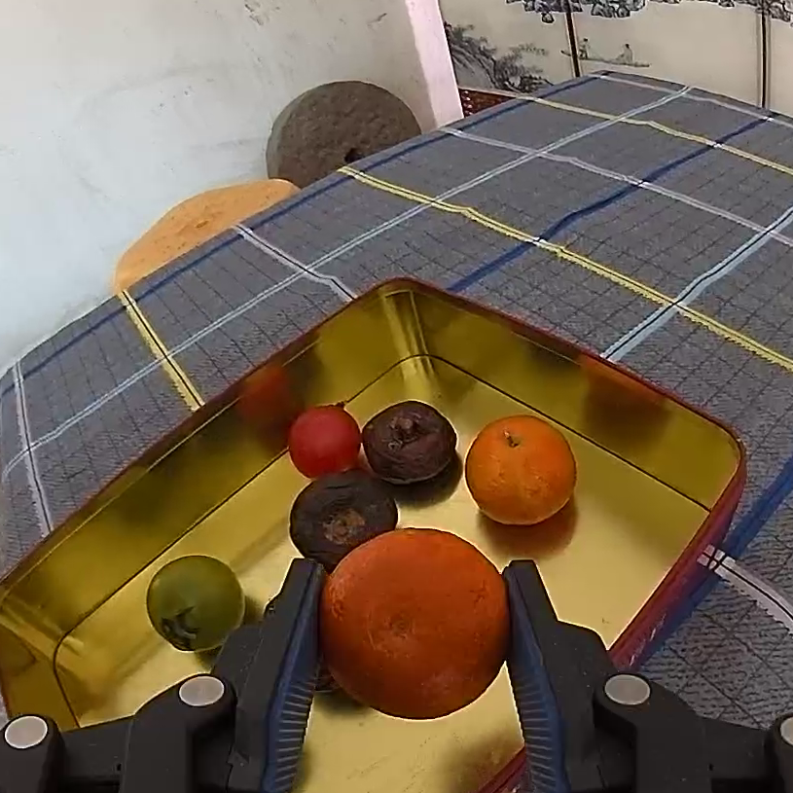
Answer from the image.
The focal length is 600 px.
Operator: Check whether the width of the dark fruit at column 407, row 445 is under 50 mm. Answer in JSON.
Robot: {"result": true}
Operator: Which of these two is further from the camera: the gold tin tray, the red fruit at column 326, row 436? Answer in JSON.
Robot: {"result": "red fruit"}
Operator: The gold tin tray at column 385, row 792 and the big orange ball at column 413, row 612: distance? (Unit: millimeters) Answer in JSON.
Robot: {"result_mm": 104}
